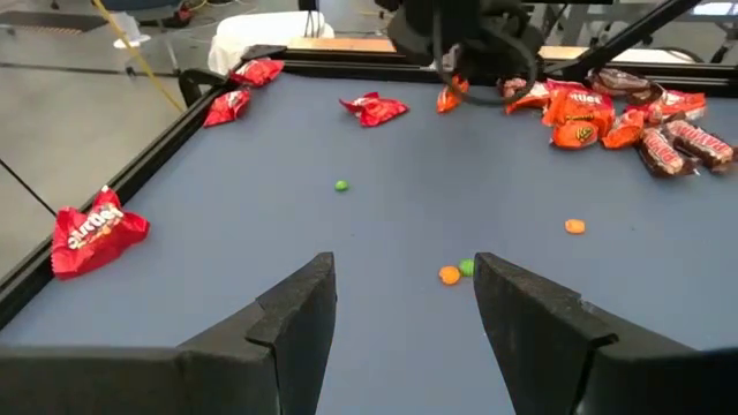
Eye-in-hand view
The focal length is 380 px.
Going sideways from the left border of the picture to the orange candy wrapper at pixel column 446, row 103, would the path cross the red candy at pixel column 93, row 235's horizontal position?
Answer:
yes
If an object sitting exactly at the photo's centre swapped places with the red candy at pixel column 93, row 235, which way would the red candy at pixel column 93, row 235 move, left or right?
Answer:
right
Which side of the orange candy wrapper is its near side to the gripper, right or left, as the camera sees it?
Answer:
left
